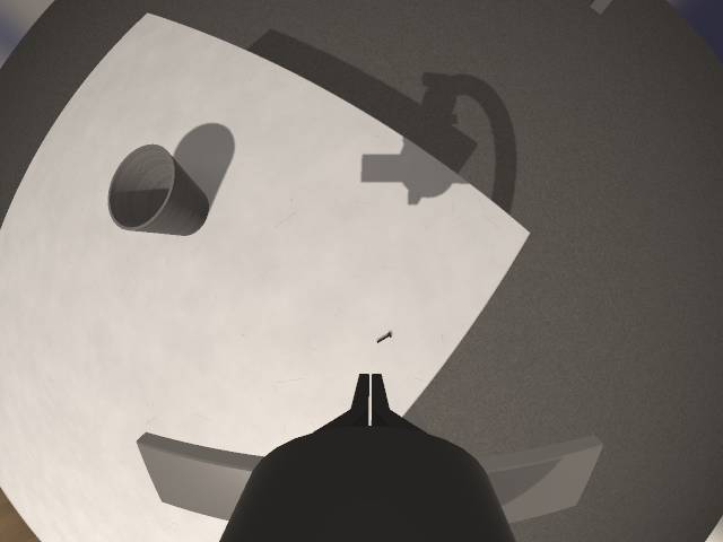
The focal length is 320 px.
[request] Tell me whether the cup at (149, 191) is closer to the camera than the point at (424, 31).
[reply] Yes.
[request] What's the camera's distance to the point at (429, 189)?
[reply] Roughly 34.5 cm.
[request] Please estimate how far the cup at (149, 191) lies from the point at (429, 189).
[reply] Roughly 32.1 cm.
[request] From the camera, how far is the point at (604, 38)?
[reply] Roughly 124.2 cm.
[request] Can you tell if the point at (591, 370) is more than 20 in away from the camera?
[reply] Yes.
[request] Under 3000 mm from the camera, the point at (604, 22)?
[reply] Yes.
